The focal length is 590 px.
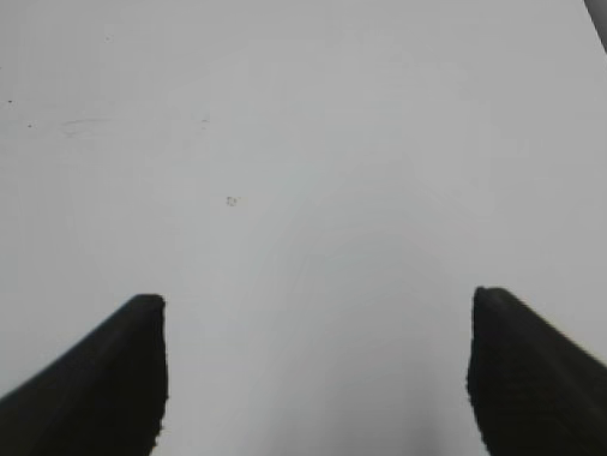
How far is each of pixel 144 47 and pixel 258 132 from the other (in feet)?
0.46

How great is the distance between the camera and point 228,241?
1.289 feet

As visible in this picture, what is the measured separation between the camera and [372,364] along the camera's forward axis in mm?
345

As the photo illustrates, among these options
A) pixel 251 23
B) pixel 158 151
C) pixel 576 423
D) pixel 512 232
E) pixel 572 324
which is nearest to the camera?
pixel 576 423

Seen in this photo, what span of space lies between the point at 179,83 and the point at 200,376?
0.25m

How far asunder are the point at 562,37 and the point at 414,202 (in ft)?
0.78

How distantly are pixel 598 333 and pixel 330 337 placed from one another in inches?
6.44

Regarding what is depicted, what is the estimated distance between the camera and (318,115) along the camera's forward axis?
18.10 inches

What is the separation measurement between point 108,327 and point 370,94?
0.40 metres

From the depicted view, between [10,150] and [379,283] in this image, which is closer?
[379,283]

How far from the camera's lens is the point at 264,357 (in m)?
0.35

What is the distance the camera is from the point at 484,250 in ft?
1.28

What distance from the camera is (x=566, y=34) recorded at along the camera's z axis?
51.8 cm

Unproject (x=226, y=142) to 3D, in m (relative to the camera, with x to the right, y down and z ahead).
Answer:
(-0.058, -0.065, 0.444)

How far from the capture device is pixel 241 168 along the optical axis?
42.9cm

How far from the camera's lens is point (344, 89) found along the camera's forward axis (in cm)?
47.8

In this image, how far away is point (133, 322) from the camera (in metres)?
0.10

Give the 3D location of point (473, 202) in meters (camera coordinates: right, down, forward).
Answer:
(0.120, -0.018, 0.412)

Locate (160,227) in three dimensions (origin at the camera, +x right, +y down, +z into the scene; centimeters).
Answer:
(-9.6, -0.1, 40.0)

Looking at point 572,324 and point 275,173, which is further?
point 275,173

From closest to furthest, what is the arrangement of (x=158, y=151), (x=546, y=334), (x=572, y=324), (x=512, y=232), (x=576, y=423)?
1. (x=576, y=423)
2. (x=546, y=334)
3. (x=572, y=324)
4. (x=512, y=232)
5. (x=158, y=151)

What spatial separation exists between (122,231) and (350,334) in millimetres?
166

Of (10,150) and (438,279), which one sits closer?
(438,279)
